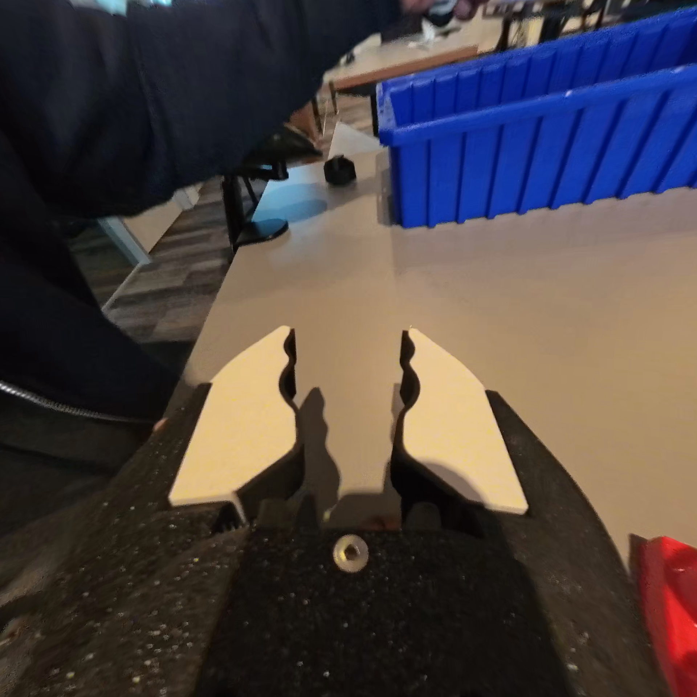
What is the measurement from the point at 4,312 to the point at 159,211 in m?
3.077

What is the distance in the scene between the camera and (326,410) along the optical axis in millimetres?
204

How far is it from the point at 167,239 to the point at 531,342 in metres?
2.988

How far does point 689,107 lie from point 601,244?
126 millimetres

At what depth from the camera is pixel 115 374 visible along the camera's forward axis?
0.746 feet

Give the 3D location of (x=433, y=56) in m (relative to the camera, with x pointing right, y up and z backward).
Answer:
(0.370, 1.267, -1.271)

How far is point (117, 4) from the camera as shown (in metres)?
2.334

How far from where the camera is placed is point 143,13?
262 millimetres

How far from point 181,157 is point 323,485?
36.2 centimetres

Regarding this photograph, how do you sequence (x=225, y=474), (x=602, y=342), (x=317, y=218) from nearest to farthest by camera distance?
1. (x=225, y=474)
2. (x=602, y=342)
3. (x=317, y=218)

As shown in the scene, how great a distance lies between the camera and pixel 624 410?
16.8 centimetres

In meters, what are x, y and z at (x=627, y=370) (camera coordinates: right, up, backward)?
(0.175, -0.014, -0.183)

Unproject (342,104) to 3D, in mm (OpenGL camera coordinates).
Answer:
(-95, 3652, -4368)

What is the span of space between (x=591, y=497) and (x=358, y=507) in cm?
11.6

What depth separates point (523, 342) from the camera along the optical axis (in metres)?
0.211

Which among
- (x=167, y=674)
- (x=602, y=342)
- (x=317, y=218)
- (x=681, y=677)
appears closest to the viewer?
(x=167, y=674)

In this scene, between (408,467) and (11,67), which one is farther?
(11,67)

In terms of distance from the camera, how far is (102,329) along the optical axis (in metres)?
0.231

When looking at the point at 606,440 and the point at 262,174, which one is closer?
the point at 606,440

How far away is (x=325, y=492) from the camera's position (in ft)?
0.554

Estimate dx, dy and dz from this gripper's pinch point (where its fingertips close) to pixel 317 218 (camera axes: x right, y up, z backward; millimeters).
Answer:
(-45, 175, -267)

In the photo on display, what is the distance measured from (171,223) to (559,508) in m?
3.377

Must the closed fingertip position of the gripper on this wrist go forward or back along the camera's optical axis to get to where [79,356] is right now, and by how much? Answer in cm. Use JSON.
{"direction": "forward", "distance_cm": 6.5}

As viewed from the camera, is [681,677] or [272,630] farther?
[681,677]

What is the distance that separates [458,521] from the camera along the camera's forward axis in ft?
0.212

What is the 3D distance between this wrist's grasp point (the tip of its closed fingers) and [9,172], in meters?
0.278

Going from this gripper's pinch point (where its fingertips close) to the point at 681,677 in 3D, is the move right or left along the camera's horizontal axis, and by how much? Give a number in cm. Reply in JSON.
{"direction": "right", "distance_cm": 10.7}
